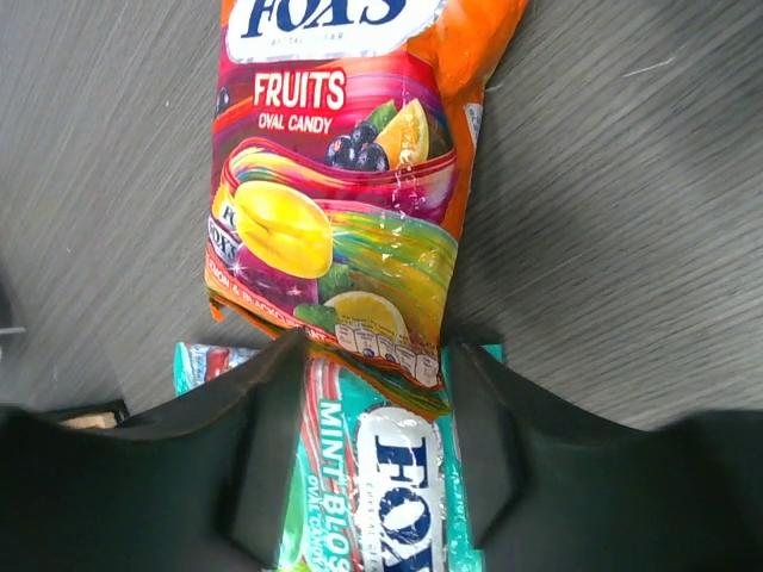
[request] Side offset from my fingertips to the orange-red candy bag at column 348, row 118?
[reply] 0.3 inches left
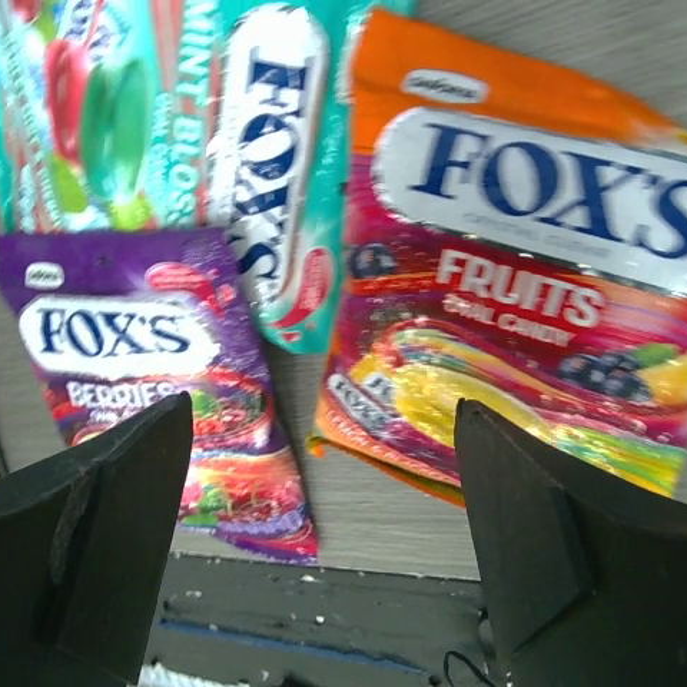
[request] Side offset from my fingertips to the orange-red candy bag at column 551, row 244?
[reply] 2.4 inches right
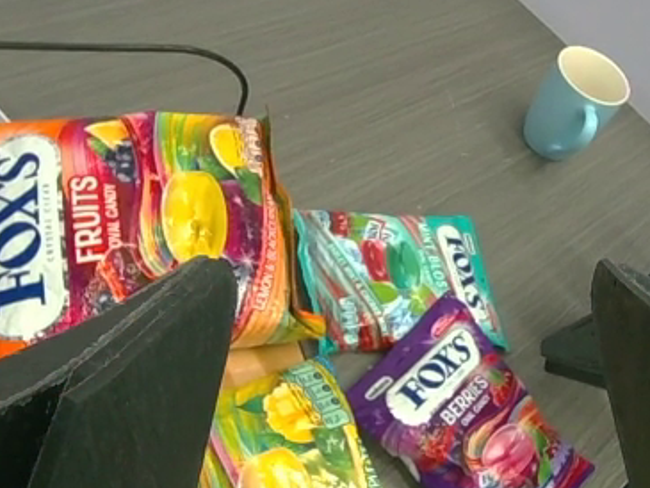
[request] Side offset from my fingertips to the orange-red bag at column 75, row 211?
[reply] 5.9 inches left
